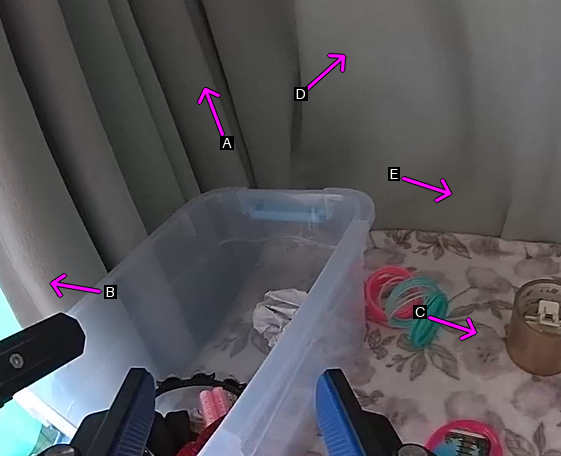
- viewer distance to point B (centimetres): 31.2
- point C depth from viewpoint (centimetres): 39.2
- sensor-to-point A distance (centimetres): 50.9
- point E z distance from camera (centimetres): 49.8
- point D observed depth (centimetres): 43.1
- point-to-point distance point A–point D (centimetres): 18.9
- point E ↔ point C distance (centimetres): 18.8
